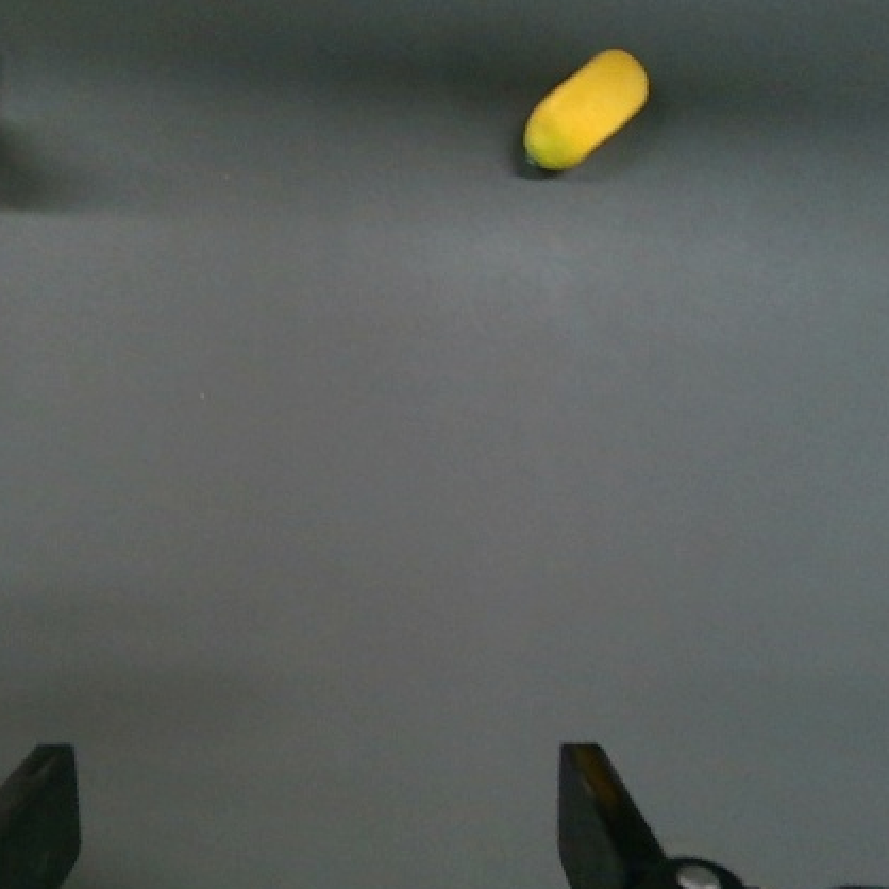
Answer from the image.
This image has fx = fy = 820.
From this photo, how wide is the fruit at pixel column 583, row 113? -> 45 millimetres.
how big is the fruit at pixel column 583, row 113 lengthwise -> 89 millimetres.
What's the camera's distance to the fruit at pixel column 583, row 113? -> 505 millimetres.
